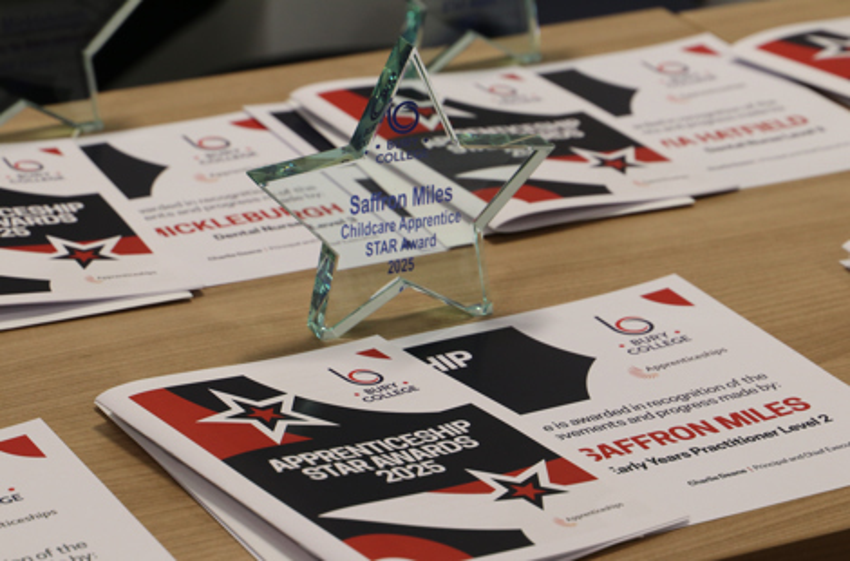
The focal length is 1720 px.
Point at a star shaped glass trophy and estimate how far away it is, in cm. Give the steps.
Pixel: (400, 199)
Opposite edges: (313, 330), (451, 127)
Size in pixels = sqrt((451 - 313)**2 + (330 - 127)**2) = 245 px
Actual size ~ 12.5 cm
Distance from the camera = focal length * actual size / size in pixels = 1720 * 12.5 / 245 = 87.8 cm
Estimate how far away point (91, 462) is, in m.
0.776
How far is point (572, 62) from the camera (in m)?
1.213
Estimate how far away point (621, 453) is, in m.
0.773
